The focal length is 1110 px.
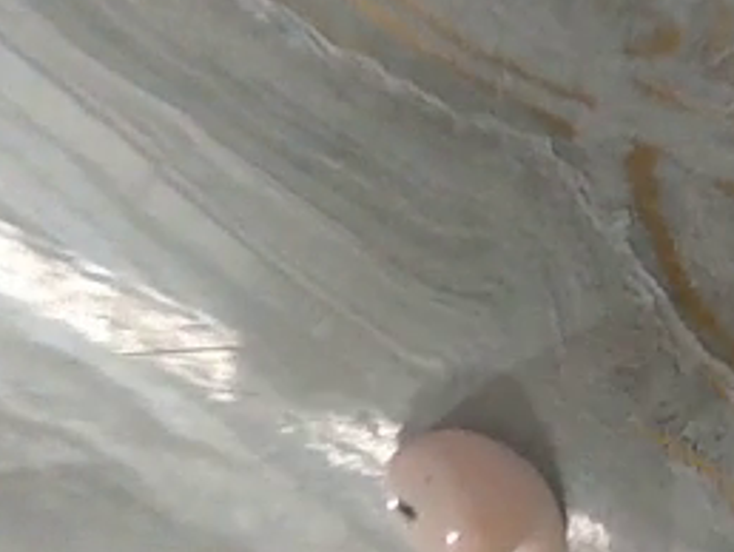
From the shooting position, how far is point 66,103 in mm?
119

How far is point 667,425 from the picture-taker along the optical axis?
0.12m

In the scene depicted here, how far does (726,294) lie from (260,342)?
0.05 meters

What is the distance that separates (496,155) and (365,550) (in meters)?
0.05

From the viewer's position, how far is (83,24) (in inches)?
4.56

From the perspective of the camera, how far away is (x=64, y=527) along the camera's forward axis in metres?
0.14

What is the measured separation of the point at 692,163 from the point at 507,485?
38 millimetres

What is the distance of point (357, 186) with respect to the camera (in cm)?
11.6

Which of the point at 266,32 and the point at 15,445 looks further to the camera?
the point at 15,445

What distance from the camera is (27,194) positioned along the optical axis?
0.404 feet

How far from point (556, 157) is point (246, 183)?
0.107ft

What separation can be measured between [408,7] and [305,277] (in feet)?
0.10

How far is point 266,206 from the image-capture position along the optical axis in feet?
0.39

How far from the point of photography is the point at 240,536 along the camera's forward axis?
13.2 centimetres

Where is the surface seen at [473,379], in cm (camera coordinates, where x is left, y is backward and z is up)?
(-1.2, -12.1, -1.1)

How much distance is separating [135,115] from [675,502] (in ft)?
0.23

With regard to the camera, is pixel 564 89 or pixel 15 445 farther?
pixel 15 445

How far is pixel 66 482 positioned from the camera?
13.4 centimetres

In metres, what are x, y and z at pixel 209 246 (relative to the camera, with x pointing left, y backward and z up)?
(0.017, -0.121, 0.003)

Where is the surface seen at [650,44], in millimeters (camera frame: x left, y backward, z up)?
(-28, -106, 23)

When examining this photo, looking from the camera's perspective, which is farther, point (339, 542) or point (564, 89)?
point (339, 542)
